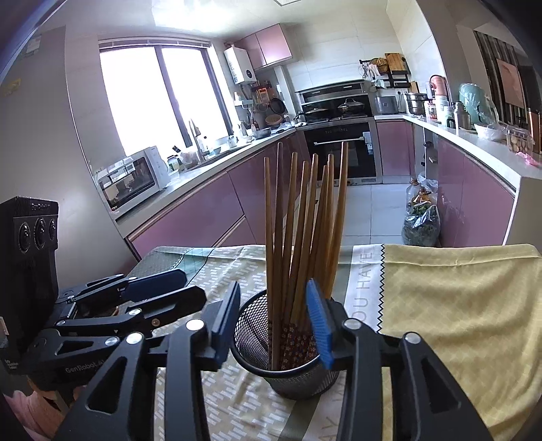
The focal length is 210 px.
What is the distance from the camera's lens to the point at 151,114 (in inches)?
51.61

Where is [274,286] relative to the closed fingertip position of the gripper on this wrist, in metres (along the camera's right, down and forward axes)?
(0.000, 0.008, 0.046)

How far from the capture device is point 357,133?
191.5 cm

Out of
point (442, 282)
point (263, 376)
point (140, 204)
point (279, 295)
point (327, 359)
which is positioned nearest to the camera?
point (327, 359)

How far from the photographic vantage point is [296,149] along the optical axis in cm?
224.3

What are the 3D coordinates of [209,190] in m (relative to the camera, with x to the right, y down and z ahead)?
(-0.341, -0.242, 1.073)

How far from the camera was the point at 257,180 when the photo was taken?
59.50 inches

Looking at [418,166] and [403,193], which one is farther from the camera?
[403,193]

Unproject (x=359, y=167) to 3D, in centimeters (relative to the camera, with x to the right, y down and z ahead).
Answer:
(100.0, -76.6, 214.4)

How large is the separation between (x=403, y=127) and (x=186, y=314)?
2.38 metres

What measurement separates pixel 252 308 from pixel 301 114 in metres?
2.64

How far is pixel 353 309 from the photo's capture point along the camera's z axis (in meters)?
0.24

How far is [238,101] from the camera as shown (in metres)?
2.04

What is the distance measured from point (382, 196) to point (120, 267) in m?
2.19

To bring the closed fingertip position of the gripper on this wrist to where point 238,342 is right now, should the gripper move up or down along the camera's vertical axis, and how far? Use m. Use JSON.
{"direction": "down", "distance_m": 0.051}

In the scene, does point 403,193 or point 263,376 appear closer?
point 263,376

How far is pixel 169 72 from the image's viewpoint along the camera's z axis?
4.509ft

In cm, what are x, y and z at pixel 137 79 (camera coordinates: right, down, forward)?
(-112.9, -129.6, 109.1)

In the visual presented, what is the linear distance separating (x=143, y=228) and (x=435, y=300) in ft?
2.98

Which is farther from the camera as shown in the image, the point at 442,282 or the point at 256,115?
the point at 256,115

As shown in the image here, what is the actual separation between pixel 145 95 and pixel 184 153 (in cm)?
68.5

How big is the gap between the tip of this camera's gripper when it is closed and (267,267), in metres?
0.05

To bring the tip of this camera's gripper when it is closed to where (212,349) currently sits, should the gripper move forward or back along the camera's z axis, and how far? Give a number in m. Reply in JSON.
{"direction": "back", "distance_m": 0.063}

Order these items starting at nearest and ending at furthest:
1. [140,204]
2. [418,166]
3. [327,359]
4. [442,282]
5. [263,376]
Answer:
[327,359] → [263,376] → [442,282] → [140,204] → [418,166]

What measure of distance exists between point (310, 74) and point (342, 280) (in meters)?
2.87

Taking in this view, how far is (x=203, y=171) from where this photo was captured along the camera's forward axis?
1094mm

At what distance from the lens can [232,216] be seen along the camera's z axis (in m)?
1.25
